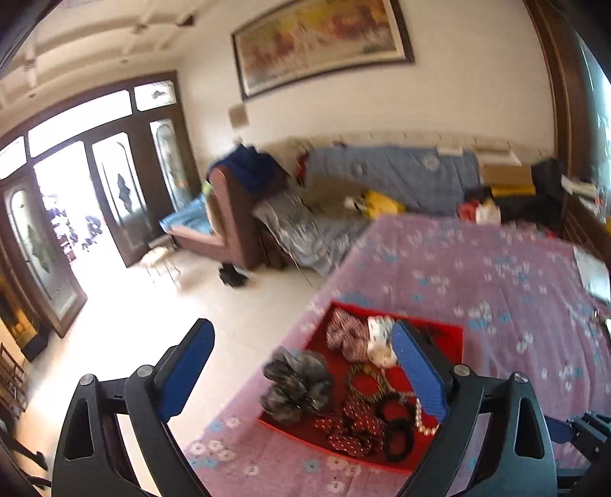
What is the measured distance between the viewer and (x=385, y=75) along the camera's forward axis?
4.674ft

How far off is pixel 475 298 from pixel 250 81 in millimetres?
2850

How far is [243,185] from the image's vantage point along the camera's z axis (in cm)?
168.2

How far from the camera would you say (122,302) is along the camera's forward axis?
1.93m

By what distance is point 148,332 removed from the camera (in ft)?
5.04

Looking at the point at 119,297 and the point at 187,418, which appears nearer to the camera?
the point at 187,418

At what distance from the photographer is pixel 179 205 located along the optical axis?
3.25 m

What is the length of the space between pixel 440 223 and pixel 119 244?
353.8 centimetres

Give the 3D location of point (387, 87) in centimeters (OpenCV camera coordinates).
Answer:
(68.6, -138.0, 147.8)

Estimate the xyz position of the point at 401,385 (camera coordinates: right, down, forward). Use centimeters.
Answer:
(13.7, 18.3, 27.5)

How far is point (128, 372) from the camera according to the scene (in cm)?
118.1

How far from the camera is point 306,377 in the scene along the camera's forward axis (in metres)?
0.27

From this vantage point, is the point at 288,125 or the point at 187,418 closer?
the point at 187,418

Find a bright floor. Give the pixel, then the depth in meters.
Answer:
(134, 306), 1.855 meters

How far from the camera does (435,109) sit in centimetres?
136.9

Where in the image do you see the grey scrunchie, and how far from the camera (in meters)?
[296,382], 0.245 meters

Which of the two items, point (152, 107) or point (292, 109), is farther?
point (152, 107)

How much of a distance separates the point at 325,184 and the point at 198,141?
2.46 metres

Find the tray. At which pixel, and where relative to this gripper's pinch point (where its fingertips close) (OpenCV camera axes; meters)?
(443,337), offset (0.231, 0.100, 0.193)

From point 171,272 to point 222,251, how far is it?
31.48 inches
